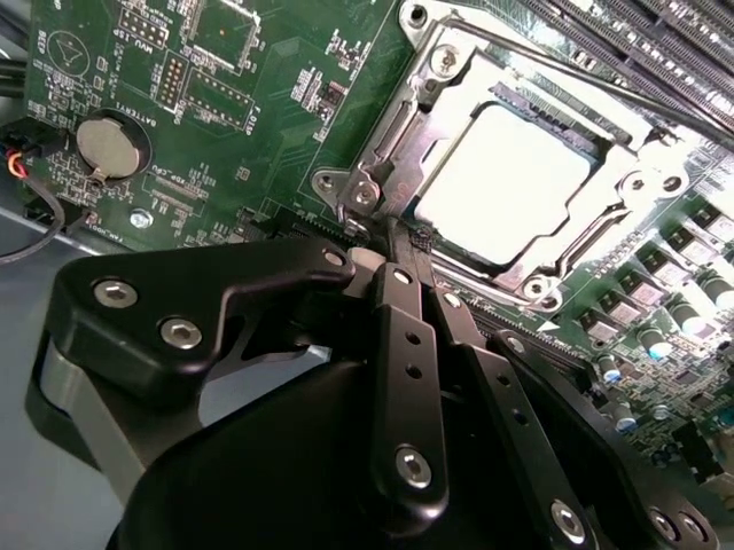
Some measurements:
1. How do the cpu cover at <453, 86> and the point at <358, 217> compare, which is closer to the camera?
The cpu cover at <453, 86>
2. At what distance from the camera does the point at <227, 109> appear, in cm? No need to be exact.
About 14 cm
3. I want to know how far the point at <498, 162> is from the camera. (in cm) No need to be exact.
About 13 cm
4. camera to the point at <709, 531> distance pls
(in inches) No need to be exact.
About 3 in
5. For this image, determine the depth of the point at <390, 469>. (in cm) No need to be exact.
About 6 cm
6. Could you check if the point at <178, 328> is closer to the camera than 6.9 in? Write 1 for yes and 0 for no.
1
